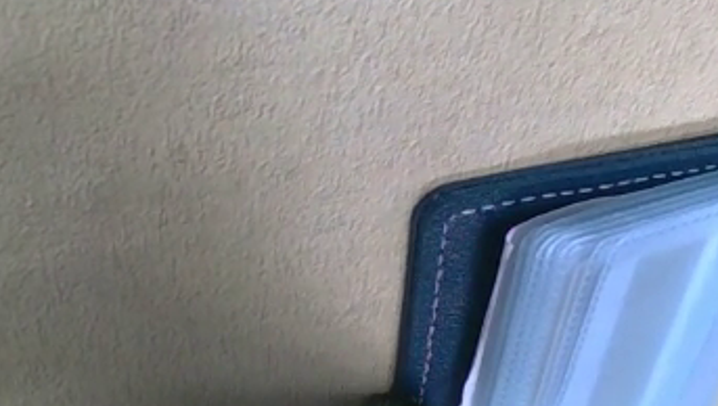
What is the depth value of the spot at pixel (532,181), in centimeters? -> 12.0 cm
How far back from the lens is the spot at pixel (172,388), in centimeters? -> 12.5 cm
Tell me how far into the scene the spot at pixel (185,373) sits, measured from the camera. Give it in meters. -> 0.124 m
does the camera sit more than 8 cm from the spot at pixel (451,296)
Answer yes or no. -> Yes
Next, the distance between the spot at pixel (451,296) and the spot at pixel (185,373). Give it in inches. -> 1.5 in
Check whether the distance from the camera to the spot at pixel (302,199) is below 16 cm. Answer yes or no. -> Yes
